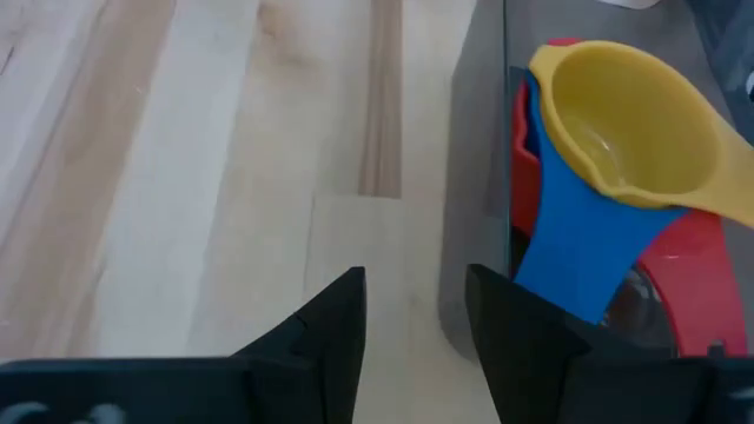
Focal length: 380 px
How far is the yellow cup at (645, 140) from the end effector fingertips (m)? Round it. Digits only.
0.13
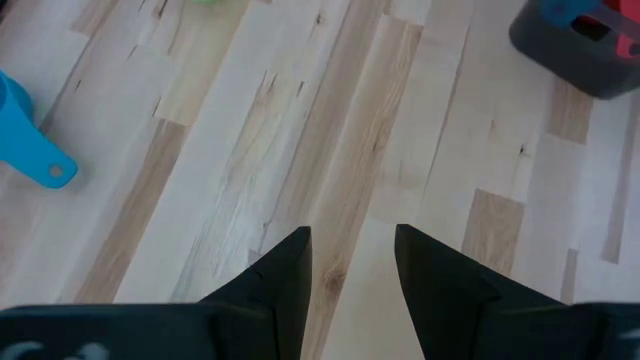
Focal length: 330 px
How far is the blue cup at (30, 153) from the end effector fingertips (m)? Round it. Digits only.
0.29
